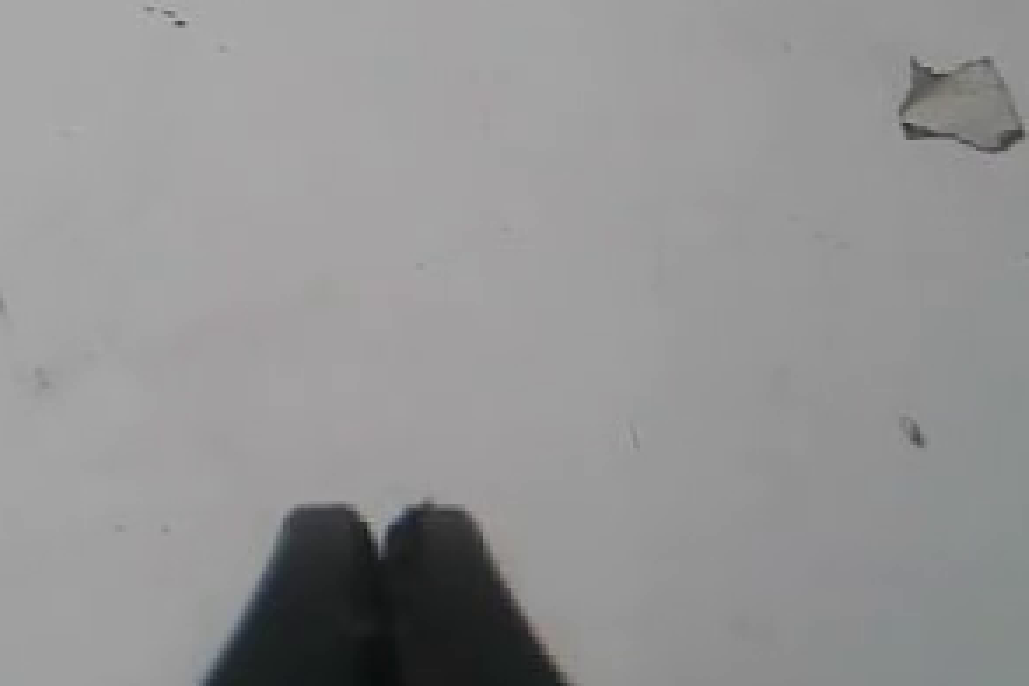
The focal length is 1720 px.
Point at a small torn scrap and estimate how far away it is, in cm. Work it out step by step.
Location: (964, 103)
Edge pixels: (901, 105), (1013, 105)
Apparent span = 1013 - 901 = 112 px
Actual span ~ 1.9 cm
Distance from the camera = focal length * actual span / apparent span = 1720 * 1.9 / 112 = 29.2 cm
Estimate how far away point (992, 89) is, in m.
0.300
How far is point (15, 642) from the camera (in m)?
0.233
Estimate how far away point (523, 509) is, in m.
0.246
